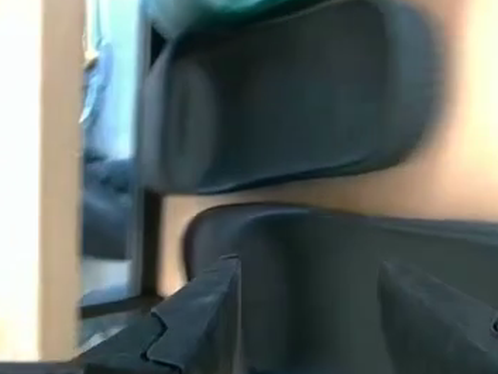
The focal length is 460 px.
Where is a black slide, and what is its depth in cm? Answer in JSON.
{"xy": [294, 99], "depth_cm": 19.9}
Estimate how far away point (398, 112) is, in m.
0.156
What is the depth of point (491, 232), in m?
0.150
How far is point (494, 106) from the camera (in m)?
0.163
